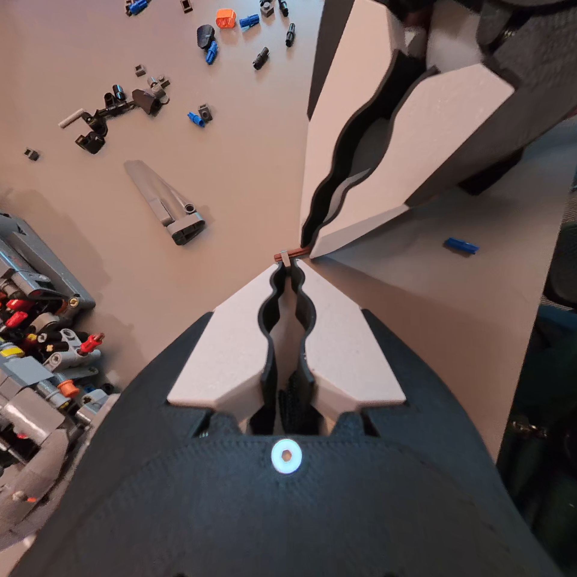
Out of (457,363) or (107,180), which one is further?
(107,180)

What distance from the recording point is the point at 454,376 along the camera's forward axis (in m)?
0.132

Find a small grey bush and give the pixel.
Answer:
(285, 256)

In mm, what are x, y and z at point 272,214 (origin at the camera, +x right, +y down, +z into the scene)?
(-11, -50, 163)

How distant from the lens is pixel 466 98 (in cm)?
7.4

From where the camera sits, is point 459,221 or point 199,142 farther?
point 199,142

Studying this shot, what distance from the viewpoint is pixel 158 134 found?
0.188 meters

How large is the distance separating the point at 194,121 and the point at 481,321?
0.232m

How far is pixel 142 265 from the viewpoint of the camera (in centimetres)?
16.8

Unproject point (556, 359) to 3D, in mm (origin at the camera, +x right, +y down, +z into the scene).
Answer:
(163, 43, 147)

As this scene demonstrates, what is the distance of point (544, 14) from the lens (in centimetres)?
6.0

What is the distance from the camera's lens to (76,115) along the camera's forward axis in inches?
7.77

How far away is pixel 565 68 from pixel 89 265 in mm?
244

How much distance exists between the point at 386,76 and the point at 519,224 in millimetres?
121

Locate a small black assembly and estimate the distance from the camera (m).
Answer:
(103, 120), 0.196 m

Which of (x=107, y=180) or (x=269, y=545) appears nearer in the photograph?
(x=269, y=545)

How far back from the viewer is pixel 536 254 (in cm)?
13.8

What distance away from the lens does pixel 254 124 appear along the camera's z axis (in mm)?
178

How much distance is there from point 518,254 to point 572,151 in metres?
0.074

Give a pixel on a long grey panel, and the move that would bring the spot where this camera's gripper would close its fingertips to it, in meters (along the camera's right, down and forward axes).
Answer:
(165, 199), offset (-0.088, -0.048, 0.021)
